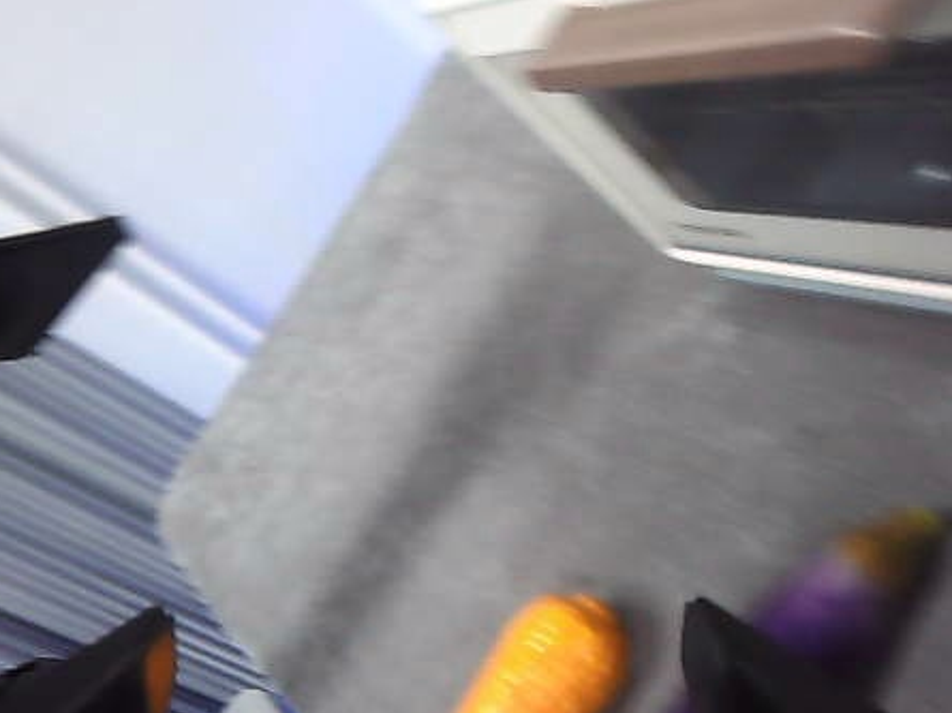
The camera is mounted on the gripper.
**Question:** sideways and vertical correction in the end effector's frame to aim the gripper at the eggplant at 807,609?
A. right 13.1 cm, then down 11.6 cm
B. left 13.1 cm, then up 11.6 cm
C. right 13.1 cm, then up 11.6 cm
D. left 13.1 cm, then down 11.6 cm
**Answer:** A. right 13.1 cm, then down 11.6 cm

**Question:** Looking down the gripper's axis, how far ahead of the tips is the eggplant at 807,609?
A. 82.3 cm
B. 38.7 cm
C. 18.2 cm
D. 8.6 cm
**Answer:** C. 18.2 cm

